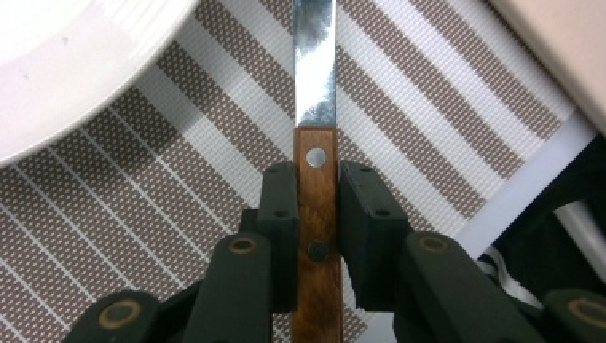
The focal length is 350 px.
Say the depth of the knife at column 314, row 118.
97 mm, roughly.
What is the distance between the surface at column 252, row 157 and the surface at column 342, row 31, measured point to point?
It comes to 61 mm.
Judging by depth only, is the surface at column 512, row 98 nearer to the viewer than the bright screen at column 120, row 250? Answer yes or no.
I can't spot any bright screen.
